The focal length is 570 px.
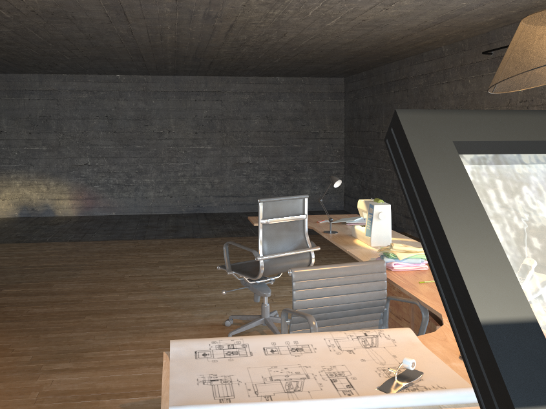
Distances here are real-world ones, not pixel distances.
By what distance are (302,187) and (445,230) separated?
1095 cm

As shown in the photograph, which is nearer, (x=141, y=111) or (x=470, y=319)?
(x=470, y=319)

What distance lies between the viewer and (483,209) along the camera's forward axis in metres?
0.22

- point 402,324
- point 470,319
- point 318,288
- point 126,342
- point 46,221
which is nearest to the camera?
point 470,319

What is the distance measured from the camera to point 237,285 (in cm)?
554

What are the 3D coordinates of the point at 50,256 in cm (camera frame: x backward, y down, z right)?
(-672, 61, -261)

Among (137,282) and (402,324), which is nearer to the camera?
(402,324)

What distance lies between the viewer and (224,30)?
5734 millimetres

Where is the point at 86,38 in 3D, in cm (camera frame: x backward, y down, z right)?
(-619, -186, -209)

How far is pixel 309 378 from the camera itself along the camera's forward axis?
174 cm

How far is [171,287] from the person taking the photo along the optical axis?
215 inches

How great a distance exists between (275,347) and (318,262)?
459 cm

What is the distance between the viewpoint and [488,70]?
19.7 feet

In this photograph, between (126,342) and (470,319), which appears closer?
(470,319)

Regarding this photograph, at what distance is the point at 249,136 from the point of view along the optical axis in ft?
35.6

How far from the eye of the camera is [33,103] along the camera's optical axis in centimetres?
1009

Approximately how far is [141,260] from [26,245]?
190cm

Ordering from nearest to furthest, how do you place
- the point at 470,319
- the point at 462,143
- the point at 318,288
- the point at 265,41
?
the point at 470,319 < the point at 462,143 < the point at 318,288 < the point at 265,41

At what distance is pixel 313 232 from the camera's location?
8805 millimetres

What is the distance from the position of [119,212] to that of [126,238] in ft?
7.90

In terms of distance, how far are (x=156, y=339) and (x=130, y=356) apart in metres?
0.32

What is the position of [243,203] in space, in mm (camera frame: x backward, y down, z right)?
(-10986, -18, -559)

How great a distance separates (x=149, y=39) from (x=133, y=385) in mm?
4163
